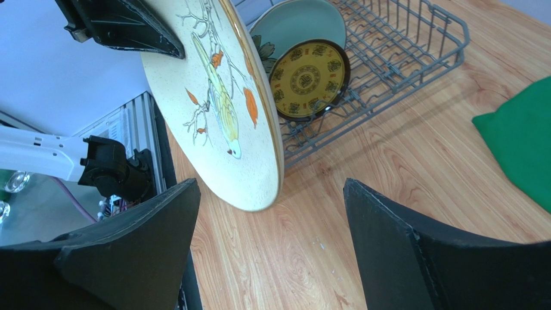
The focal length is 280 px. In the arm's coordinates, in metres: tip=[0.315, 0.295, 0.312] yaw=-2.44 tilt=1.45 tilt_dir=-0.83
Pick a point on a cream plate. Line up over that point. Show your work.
Cream plate: pixel (209, 86)
Spot straight below the gripper: (339, 273)
Gap right in the picture ≈ -0.055 m
Gap up in the picture ≈ 0.100 m
Picture right, in the arm's axes = (cos(yaw), sin(yaw)) = (cos(-2.44), sin(-2.44)) = (-0.764, -0.645)
Picture up, in the arm's axes = (-sin(yaw), cos(yaw)) = (0.645, -0.764)
Move = gap right × picture right + gap up × picture up = -0.055 × (-0.764, -0.645) + 0.100 × (0.645, -0.764) = (0.107, -0.041) m
Goal = tip + move = (0.315, 0.295) + (0.107, -0.041) = (0.422, 0.254) m
Distance to move = √(0.107² + (-0.041)²) = 0.115 m
Lined up before the move (within 0.02 m)? 0.115 ≥ 0.02, so no
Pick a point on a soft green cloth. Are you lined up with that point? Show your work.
Soft green cloth: pixel (513, 128)
Spot straight below the gripper: (339, 273)
Gap right in the picture ≈ 0.258 m
Gap up in the picture ≈ 0.161 m
Picture right, in the arm's axes = (cos(yaw), sin(yaw)) = (cos(-2.44), sin(-2.44)) = (-0.764, -0.645)
Picture up, in the arm's axes = (-sin(yaw), cos(yaw)) = (0.645, -0.764)
Move = gap right × picture right + gap up × picture up = 0.258 × (-0.764, -0.645) + 0.161 × (0.645, -0.764) = (-0.093, -0.289) m
Goal = tip + move = (0.315, 0.295) + (-0.093, -0.289) = (0.222, 0.006) m
Distance to move = √((-0.093)² + (-0.289)²) = 0.304 m
Lined up (within 0.02 m)? 0.304 ≥ 0.02, so no
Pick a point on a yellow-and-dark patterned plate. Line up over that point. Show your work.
Yellow-and-dark patterned plate: pixel (311, 71)
Spot straight below the gripper: (339, 273)
Gap right in the picture ≈ 0.003 m
Gap up in the picture ≈ 0.305 m
Picture right, in the arm's axes = (cos(yaw), sin(yaw)) = (cos(-2.44), sin(-2.44)) = (-0.764, -0.645)
Picture up, in the arm's axes = (-sin(yaw), cos(yaw)) = (0.645, -0.764)
Move = gap right × picture right + gap up × picture up = 0.003 × (-0.764, -0.645) + 0.305 × (0.645, -0.764) = (0.194, -0.235) m
Goal = tip + move = (0.315, 0.295) + (0.194, -0.235) = (0.509, 0.060) m
Distance to move = √(0.194² + (-0.235)²) = 0.305 m
Lined up before the move (within 0.02 m)? 0.305 ≥ 0.02, so no
